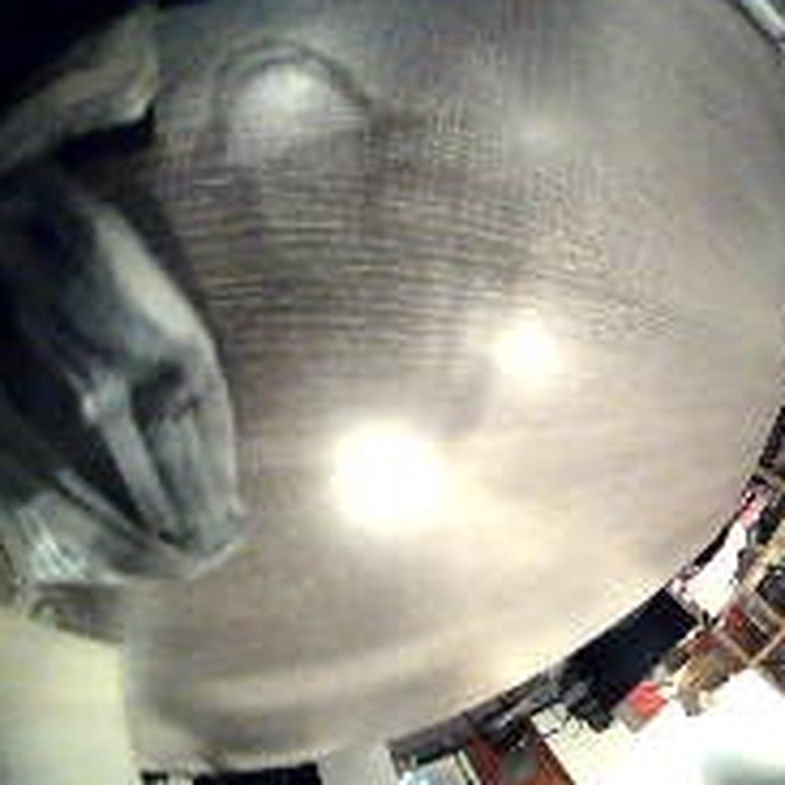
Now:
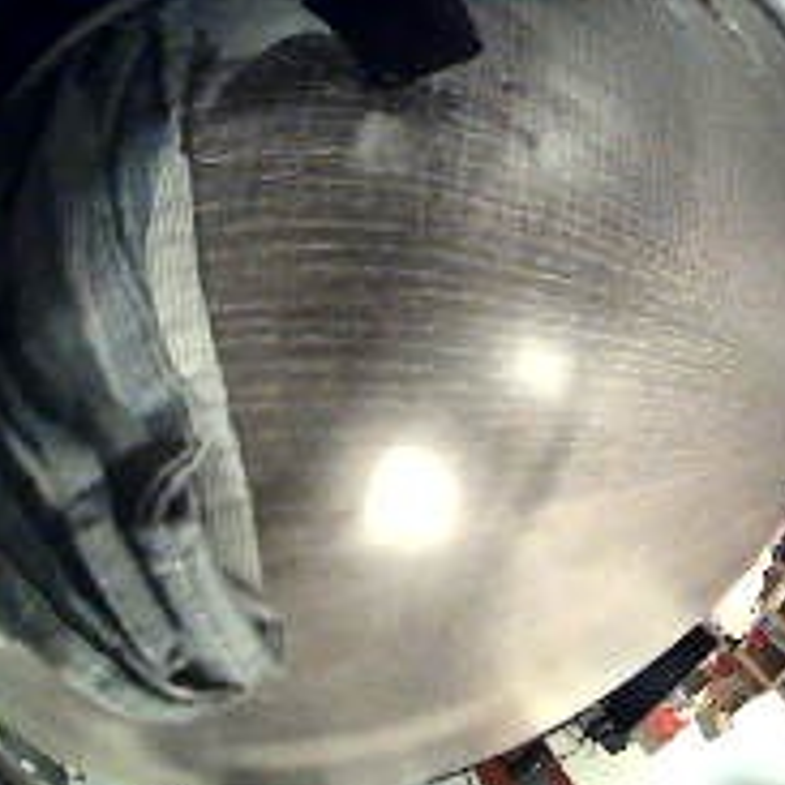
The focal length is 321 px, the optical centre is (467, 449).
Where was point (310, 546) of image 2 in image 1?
[279, 466]
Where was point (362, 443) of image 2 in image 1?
[319, 377]
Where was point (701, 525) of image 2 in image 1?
[647, 480]
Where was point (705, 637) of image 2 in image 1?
[680, 611]
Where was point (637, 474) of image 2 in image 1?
[566, 418]
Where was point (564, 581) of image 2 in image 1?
[507, 518]
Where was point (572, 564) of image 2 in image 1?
[513, 501]
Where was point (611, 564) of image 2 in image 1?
[553, 506]
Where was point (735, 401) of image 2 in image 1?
[669, 360]
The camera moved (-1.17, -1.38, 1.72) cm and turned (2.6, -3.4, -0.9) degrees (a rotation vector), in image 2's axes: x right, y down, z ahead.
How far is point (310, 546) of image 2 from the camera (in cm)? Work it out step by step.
Same point in image 1: (279, 466)
Lens distortion: too large to triangulate
Estimated depth ≈ 6.4 cm
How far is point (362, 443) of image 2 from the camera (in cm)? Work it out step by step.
Same point in image 1: (319, 377)
Lens distortion: too large to triangulate
Estimated depth ≈ 6.0 cm
